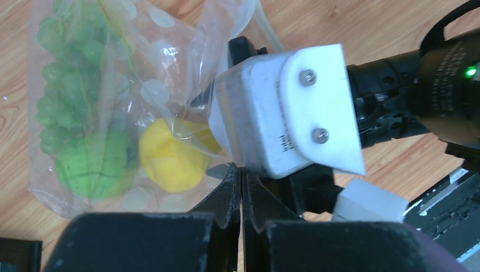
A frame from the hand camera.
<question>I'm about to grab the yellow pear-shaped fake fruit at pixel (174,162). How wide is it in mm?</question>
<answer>68 mm</answer>
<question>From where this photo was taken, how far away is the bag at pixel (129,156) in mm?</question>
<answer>240 mm</answer>
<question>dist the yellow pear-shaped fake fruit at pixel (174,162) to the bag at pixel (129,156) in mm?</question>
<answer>57 mm</answer>
